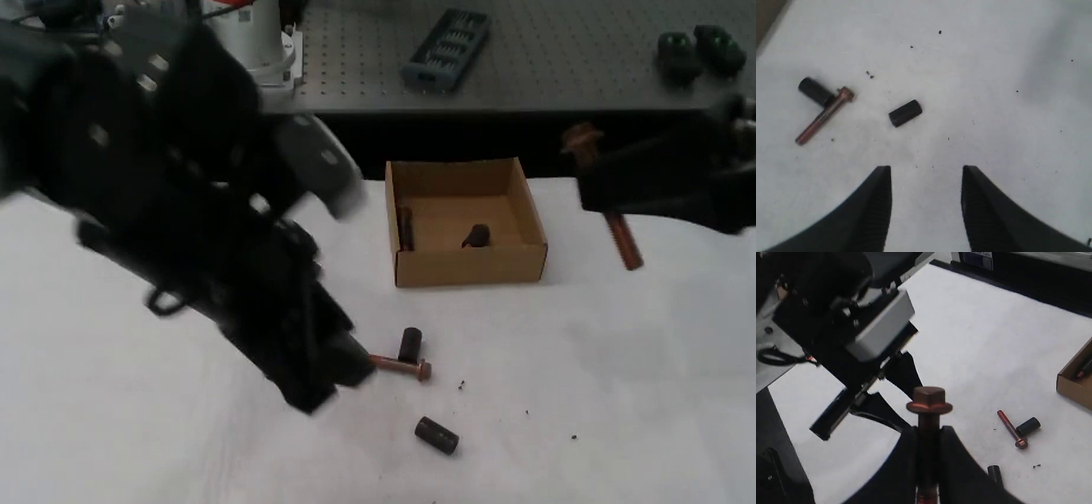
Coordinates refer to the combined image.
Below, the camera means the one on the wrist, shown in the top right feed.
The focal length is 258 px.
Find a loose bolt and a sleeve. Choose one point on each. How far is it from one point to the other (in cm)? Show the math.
Loose bolt: at (824, 117), depth ≈ 26.3 cm
Sleeve: at (815, 90), depth ≈ 26.6 cm
Offset in the image plane ≈ 2.9 cm
Depth offset = 26.6 - 26.3 = 0.3 cm
Total distance = sqrt(offset in the image plane^2 + depth offset^2) = sqrt(2.9^2 + 0.3^2) = 2.9 cm
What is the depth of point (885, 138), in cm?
27.5
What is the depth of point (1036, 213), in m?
0.276
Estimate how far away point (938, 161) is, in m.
0.276
